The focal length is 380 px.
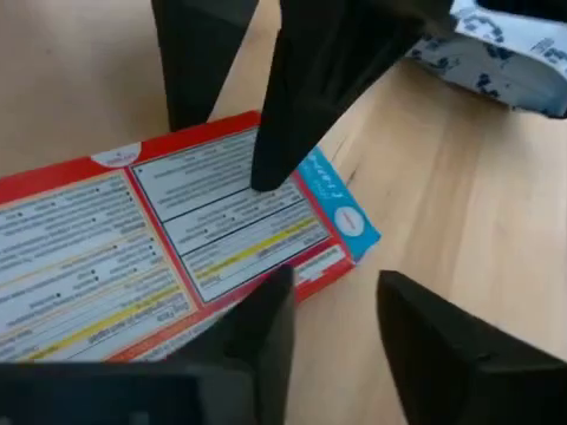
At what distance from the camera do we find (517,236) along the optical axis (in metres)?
0.205

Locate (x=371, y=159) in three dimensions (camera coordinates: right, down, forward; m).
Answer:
(0.046, -0.027, 0.198)

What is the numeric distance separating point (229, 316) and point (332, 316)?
8.6 centimetres

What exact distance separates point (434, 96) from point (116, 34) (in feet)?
0.607

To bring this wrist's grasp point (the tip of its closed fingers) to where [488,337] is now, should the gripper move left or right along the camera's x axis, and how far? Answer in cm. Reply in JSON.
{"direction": "right", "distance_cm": 2.0}

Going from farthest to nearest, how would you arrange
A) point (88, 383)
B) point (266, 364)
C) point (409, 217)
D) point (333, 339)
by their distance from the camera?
point (409, 217) → point (333, 339) → point (266, 364) → point (88, 383)

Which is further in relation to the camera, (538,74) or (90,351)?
(538,74)

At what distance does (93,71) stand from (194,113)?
0.163 feet

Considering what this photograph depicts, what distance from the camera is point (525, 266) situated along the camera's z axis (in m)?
0.197

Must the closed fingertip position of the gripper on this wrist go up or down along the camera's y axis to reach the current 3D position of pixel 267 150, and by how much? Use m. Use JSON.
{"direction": "up", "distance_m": 0.042}

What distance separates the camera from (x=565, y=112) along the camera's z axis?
0.728 feet

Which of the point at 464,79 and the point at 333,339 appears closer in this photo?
the point at 333,339

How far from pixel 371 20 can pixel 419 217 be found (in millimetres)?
102

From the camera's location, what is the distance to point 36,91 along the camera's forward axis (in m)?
0.159

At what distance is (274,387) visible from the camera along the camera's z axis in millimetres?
71

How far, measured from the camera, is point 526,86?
0.734 feet

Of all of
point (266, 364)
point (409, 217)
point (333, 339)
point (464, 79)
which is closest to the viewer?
point (266, 364)

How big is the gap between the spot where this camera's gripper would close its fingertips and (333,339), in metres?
0.049

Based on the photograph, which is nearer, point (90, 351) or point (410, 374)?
point (410, 374)

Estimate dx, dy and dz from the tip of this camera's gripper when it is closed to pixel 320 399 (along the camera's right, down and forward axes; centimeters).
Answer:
(-0.2, 4.7, 2.8)

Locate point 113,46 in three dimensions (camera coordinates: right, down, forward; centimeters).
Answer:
(-7.9, -7.7, 18.2)

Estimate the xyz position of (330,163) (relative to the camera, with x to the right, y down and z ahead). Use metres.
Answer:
(0.023, -0.024, 0.188)

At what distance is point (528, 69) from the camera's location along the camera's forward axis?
0.703ft

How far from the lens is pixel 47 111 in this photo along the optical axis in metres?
0.157

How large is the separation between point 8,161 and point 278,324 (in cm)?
12.8

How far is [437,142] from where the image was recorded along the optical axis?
0.221 meters

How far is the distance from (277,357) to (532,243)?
0.195 meters
